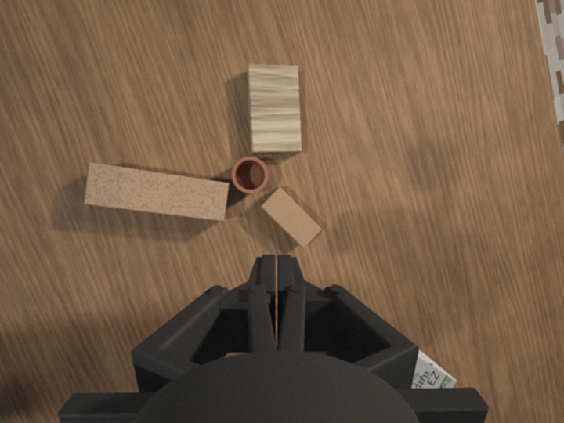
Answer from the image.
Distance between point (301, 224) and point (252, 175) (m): 0.067 meters
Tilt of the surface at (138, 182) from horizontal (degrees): 0°
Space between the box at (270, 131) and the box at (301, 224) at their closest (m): 0.033 meters
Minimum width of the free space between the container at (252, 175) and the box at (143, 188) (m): 0.004 meters
